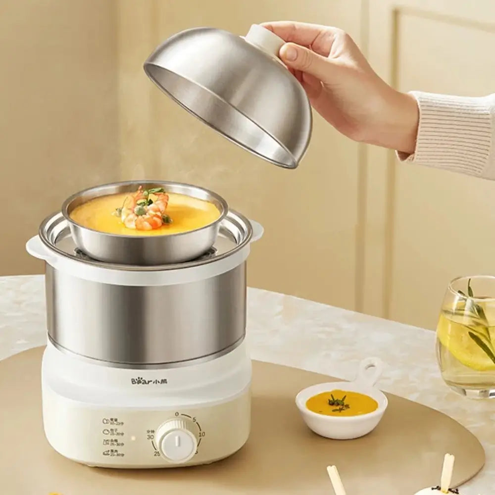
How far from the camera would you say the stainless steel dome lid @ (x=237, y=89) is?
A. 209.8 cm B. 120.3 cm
B. 120.3 cm
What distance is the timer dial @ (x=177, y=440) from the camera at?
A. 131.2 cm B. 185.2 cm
A. 131.2 cm
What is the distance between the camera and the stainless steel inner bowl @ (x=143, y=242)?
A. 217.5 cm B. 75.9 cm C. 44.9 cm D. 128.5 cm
D. 128.5 cm
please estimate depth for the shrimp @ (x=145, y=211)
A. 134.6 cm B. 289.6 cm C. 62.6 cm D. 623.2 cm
A. 134.6 cm
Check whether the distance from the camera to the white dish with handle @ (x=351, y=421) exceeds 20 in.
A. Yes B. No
A. Yes
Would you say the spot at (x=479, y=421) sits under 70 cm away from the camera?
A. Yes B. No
B. No
